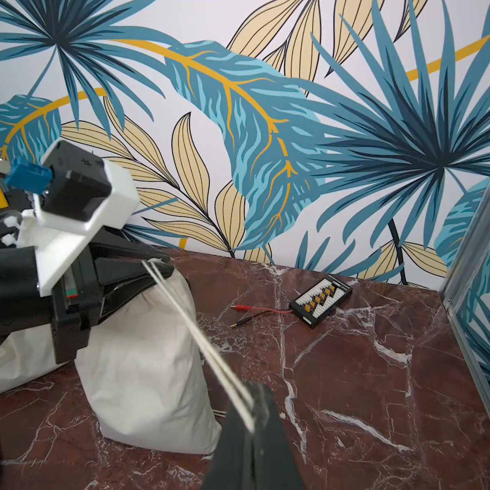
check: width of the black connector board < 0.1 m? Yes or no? yes
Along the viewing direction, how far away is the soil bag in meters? Roughly 0.288 m.
